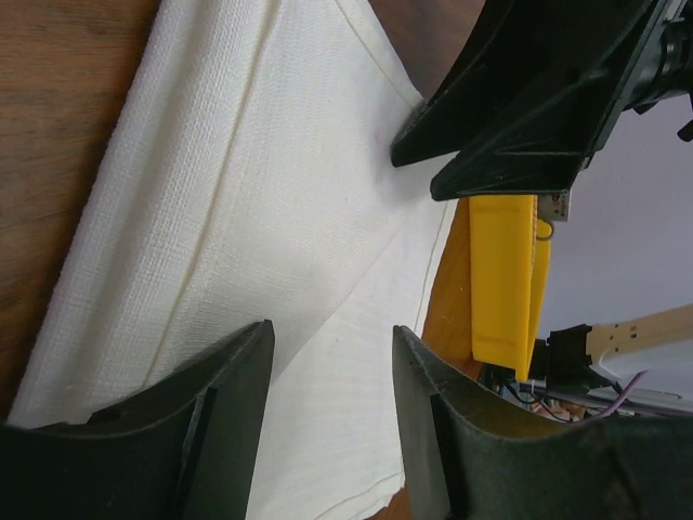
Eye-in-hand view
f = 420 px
What's the depth to the spot at pixel x=186, y=102?
=> 0.111 metres
From this vantage point, how far off is the spot at pixel x=265, y=64?
=> 0.140 metres
Say the depth of the spot at pixel x=585, y=271.
=> 0.848 metres
